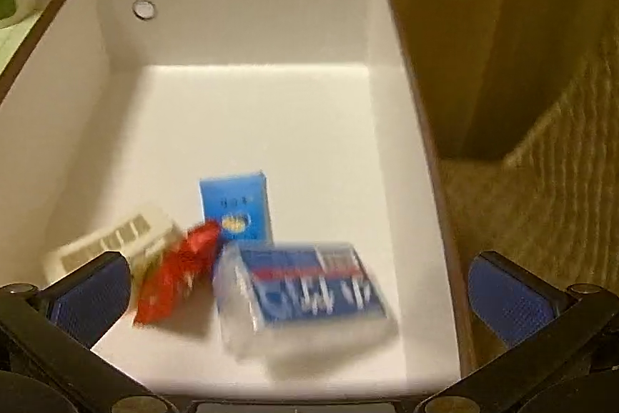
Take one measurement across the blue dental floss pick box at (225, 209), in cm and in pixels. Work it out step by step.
Actual span ~ 4.3 cm
Edges: (203, 212), (267, 206)
Apparent span = sqrt((267 - 203)**2 + (212 - 206)**2) = 64 px
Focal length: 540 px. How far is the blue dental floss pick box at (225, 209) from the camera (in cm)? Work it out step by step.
Distance from the camera = focal length * actual span / apparent span = 540 * 4.3 / 64 = 36.3 cm
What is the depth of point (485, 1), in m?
0.744
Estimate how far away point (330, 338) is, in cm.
25.6
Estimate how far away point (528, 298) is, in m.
0.097
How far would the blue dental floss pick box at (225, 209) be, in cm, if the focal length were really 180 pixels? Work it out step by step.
Distance from the camera = focal length * actual span / apparent span = 180 * 4.3 / 64 = 12.1 cm
